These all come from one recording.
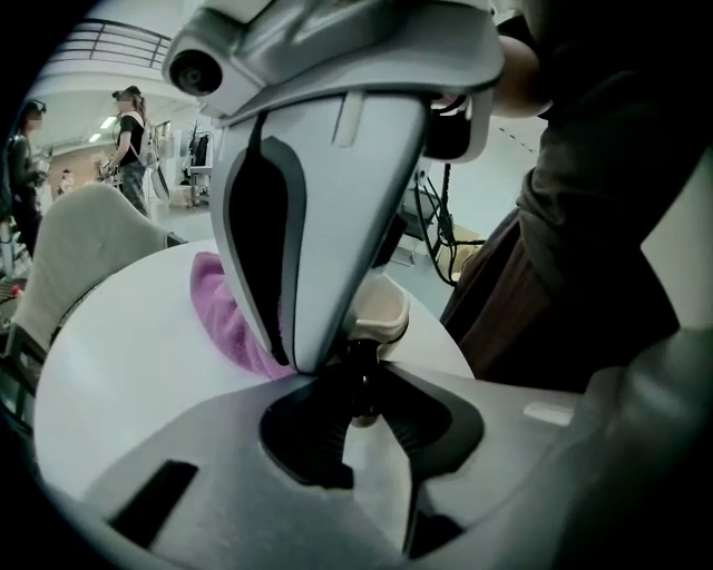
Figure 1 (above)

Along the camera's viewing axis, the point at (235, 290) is eighty-four millimetres out.
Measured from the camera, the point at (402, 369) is seventy-four millimetres away.
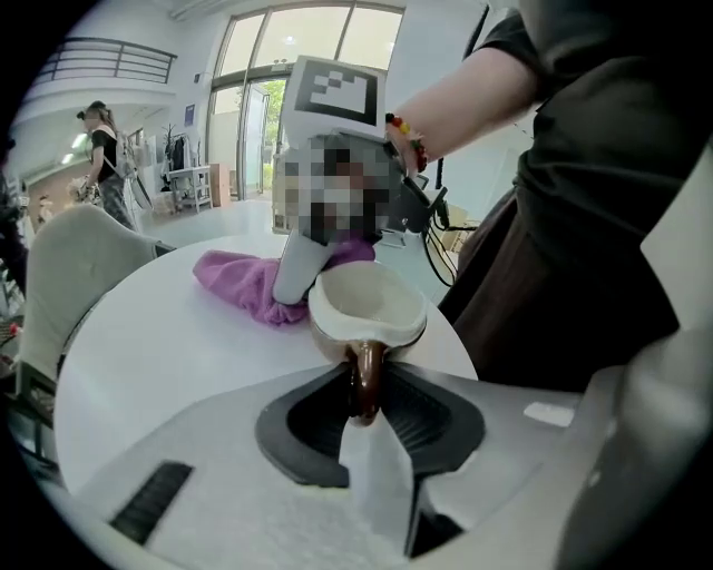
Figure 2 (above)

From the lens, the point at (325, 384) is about seventy-one millimetres away.
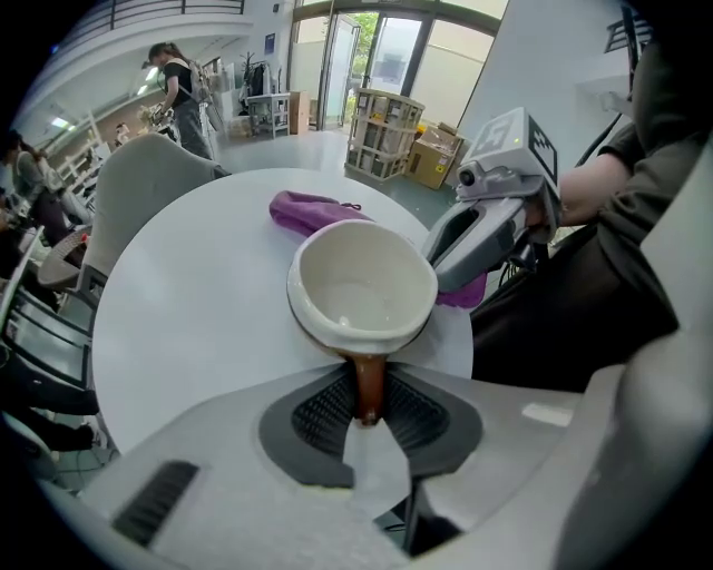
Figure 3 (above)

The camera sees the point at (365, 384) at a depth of ninety-three millimetres.
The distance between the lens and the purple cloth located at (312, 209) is one hundred seventy-two millimetres.
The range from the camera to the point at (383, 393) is ninety-five millimetres.
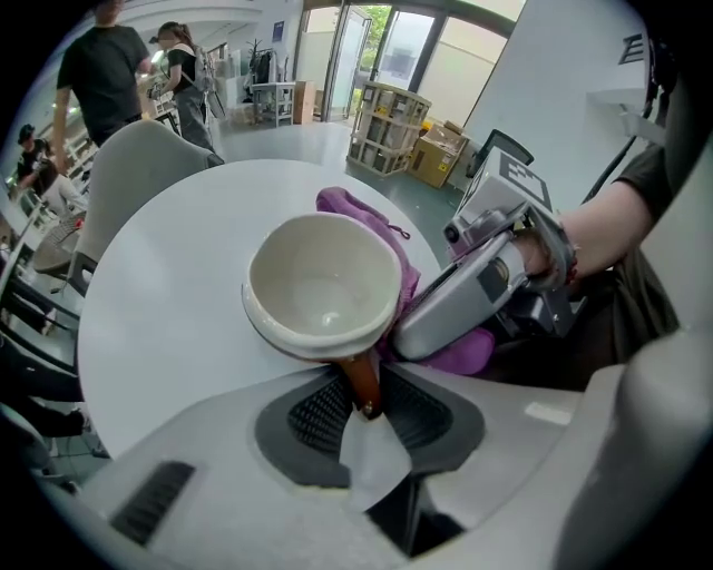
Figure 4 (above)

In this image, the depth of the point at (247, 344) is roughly one hundred twenty-two millimetres.
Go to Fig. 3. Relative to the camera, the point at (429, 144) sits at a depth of one thousand eight hundred eighty-four millimetres.
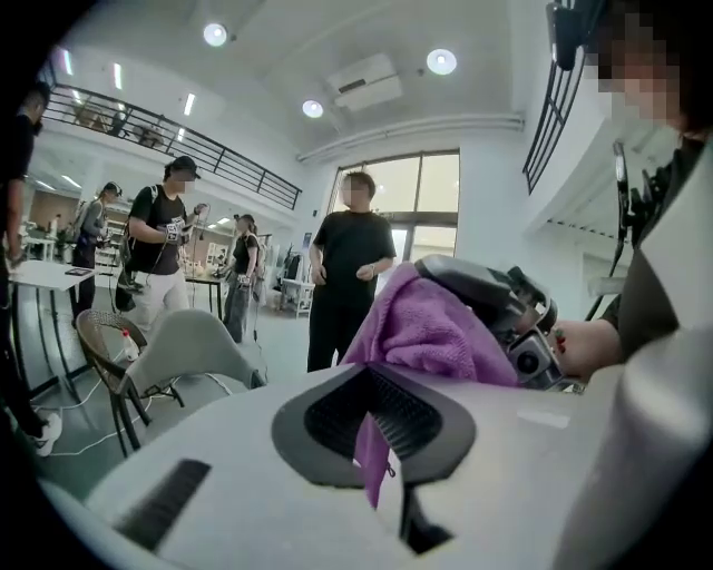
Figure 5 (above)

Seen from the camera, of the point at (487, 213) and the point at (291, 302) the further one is the point at (291, 302).
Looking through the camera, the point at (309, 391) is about sixty-nine millimetres away.
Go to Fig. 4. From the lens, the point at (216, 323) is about one hundred twenty millimetres away.
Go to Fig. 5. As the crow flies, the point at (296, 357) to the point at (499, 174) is four thousand five hundred ten millimetres.
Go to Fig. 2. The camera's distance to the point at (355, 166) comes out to eighty-six millimetres.
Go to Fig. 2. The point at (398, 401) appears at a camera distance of seventy-eight millimetres.
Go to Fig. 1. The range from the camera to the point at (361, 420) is seventy-eight millimetres.
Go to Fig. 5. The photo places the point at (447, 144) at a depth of three thousand thirty-two millimetres.
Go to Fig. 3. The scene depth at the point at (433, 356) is one hundred fifty-five millimetres.
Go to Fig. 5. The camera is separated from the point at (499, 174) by two thousand two hundred sixty-three millimetres.
